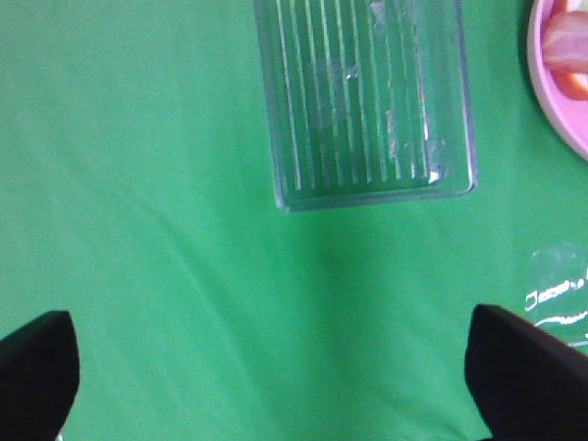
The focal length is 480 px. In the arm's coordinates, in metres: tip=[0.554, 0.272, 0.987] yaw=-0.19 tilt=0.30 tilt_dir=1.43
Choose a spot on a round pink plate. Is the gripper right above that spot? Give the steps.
Round pink plate: pixel (566, 113)
Spot straight below the gripper: (269, 233)
Gap right in the picture ≈ 0.210 m
Gap up in the picture ≈ 0.092 m
Picture right, in the arm's axes = (cos(yaw), sin(yaw)) = (cos(-0.19), sin(-0.19)) = (0.982, -0.189)
Picture up, in the arm's axes = (-sin(yaw), cos(yaw)) = (0.189, 0.982)
Move = gap right × picture right + gap up × picture up = 0.210 × (0.982, -0.189) + 0.092 × (0.189, 0.982) = (0.224, 0.051) m
New position = tip + move = (0.554, 0.272) + (0.224, 0.051) = (0.778, 0.323) m
Length of the move = √(0.224² + 0.051²) = 0.230 m
Lined up (within 0.02 m)? 0.230 ≥ 0.02, so no
